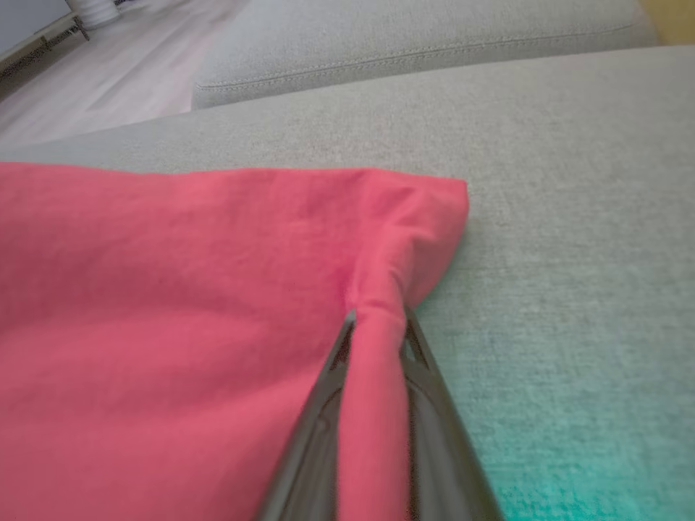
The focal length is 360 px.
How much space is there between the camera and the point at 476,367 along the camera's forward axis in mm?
93

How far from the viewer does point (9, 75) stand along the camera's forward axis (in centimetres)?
227.8

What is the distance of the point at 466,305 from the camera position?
107mm

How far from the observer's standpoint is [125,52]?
201.0 cm

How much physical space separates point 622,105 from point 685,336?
13.8 cm

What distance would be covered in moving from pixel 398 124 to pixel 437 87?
0.188 feet

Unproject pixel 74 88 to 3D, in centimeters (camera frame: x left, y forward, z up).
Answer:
(126.1, 176.5, 79.5)

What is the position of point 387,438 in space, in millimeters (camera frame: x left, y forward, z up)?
(-7, 61, -32)

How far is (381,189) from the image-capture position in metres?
0.121

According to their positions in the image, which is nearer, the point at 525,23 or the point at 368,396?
the point at 368,396

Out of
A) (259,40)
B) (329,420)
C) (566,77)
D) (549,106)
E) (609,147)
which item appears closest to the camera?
(329,420)

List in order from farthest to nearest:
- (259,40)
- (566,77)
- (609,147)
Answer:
(259,40)
(566,77)
(609,147)

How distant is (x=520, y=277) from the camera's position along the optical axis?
110mm

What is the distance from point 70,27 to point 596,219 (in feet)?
10.788

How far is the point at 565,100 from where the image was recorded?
0.183 metres

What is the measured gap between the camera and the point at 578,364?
0.290 ft

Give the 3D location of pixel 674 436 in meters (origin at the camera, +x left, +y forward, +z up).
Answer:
(-0.077, 0.073, -0.041)

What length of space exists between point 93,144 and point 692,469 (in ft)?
1.157

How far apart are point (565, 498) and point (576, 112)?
0.176m

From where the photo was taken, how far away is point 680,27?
1.179 ft

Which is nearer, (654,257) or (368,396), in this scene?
(368,396)

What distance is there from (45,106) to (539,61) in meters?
2.118

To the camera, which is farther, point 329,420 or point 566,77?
point 566,77
